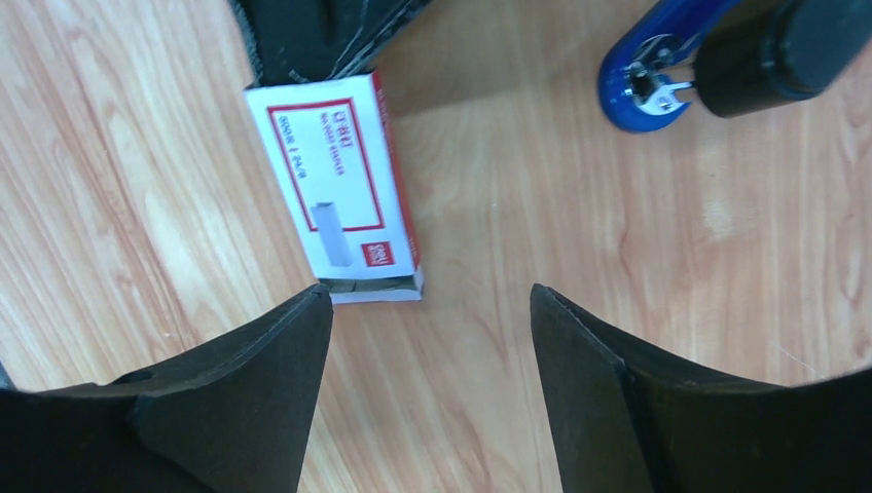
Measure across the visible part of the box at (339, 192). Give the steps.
Real size ≈ 3.8 cm
Opposite edges: (287, 205), (401, 178)
Size in pixels = √((401 − 287)² + (205 − 178)²) = 117 px
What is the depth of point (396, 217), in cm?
14.0
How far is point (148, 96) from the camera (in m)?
0.149
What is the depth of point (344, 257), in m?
0.151
